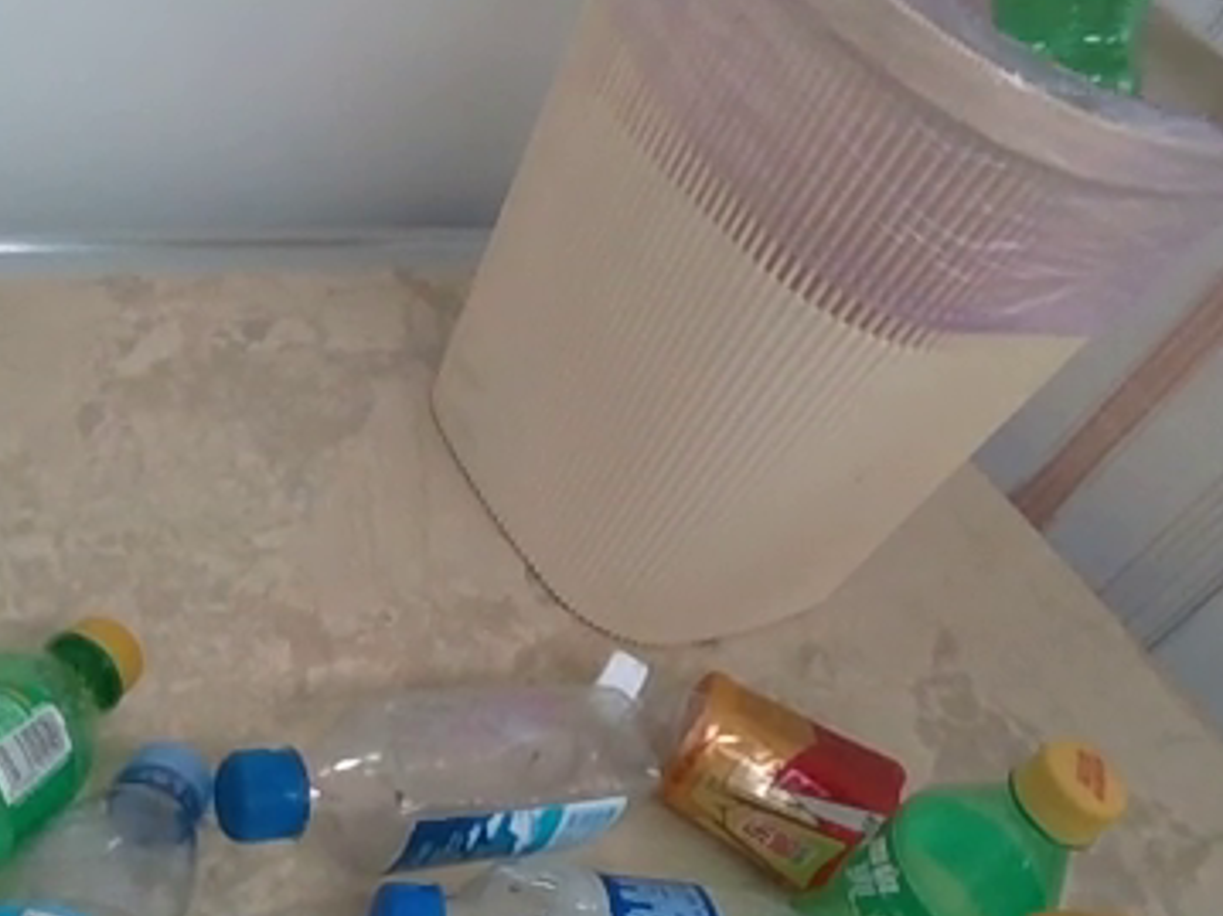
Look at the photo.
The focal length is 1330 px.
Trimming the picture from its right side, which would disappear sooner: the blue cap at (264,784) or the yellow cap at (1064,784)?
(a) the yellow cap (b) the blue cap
a
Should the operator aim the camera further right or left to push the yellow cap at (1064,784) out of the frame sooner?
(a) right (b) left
b
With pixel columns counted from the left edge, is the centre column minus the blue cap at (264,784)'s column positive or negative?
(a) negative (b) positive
b
